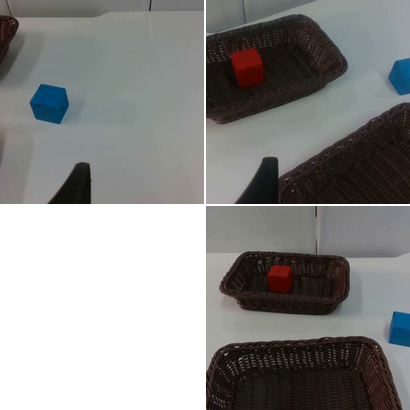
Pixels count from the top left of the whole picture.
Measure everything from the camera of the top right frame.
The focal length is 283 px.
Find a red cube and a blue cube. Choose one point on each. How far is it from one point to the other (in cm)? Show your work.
Red cube: at (247, 67), depth: about 50.7 cm
Blue cube: at (407, 75), depth: about 52.5 cm
Offset across the image: about 29.1 cm
Depth offset = 52.5 - 50.7 = 1.8 cm
Distance = sqrt(offset across the image^2 + depth offset^2) = sqrt(29.1^2 + 1.8^2) = 29.2 cm
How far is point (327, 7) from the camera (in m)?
0.74
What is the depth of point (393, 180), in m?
0.44
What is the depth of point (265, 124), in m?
0.51
